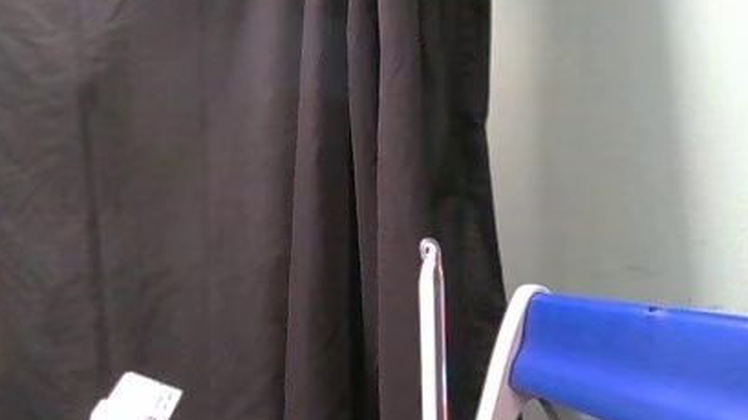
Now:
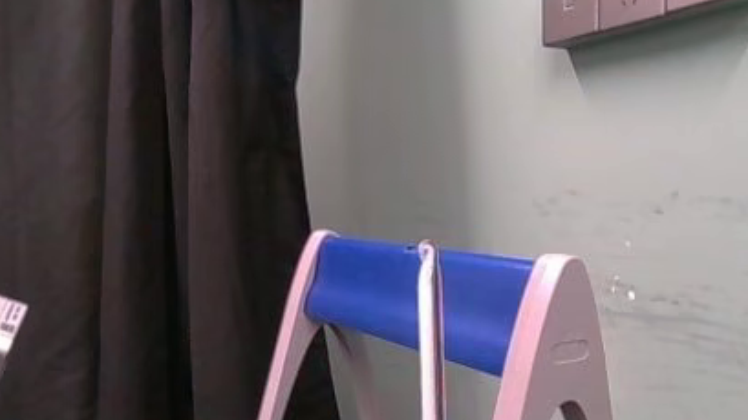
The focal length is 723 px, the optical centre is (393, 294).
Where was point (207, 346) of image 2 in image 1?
[393, 409]
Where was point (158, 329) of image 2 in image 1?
[342, 389]
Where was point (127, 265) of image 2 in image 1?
[312, 321]
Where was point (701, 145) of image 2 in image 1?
out of view
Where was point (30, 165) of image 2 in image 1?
[222, 222]
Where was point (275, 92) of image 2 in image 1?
[464, 135]
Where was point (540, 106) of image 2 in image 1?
out of view
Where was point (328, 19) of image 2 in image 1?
[518, 57]
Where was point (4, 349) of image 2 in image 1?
out of view
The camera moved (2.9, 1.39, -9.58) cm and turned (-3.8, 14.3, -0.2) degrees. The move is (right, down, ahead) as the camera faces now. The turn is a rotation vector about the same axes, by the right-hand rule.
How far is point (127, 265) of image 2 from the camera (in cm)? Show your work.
In image 1: (312, 321)
Lens distortion: small
Without the rotation = (312, 321) rotated by (3.8, -14.3, 0.2) degrees = (120, 272)
Shift in x = 120 - 127 = -7 px, too small to triangulate
Depth ~ 107.2 cm
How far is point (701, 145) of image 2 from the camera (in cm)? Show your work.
In image 1: out of view, so can't triangulate
Depth ~ 72.8 cm
